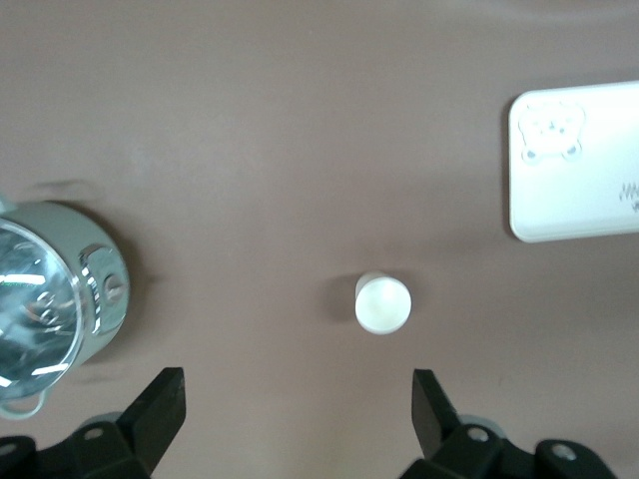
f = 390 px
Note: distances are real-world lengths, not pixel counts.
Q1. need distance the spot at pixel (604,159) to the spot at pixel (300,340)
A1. around 21.7 inches

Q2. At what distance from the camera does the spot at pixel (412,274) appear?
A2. around 24.1 inches

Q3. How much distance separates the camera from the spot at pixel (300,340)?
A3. around 24.7 inches

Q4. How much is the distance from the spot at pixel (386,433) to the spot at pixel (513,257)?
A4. around 14.3 inches

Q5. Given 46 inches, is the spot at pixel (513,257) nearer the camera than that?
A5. yes

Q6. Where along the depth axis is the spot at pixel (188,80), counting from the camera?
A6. around 21.8 inches

